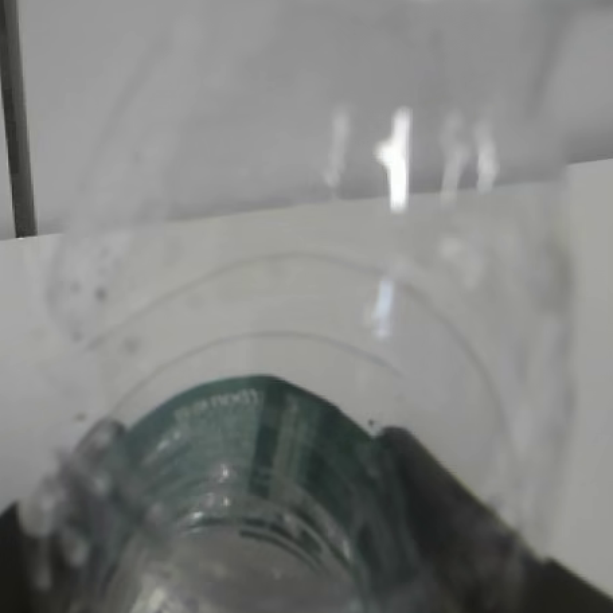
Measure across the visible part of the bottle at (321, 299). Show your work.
Real size: about 21.3 cm
Edge pixels: (54, 262), (569, 334)
Size in pixels = sqrt((569 - 54)^2 + (334 - 262)^2) = 520 px
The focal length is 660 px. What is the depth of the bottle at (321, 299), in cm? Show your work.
Distance from the camera = focal length * real size / size in pixels = 660 * 21.3 / 520 = 27.0 cm
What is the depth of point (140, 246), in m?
0.29
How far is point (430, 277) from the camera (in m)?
0.30
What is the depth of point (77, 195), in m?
0.29
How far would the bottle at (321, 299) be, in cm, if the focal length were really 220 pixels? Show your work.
Distance from the camera = focal length * real size / size in pixels = 220 * 21.3 / 520 = 9.0 cm
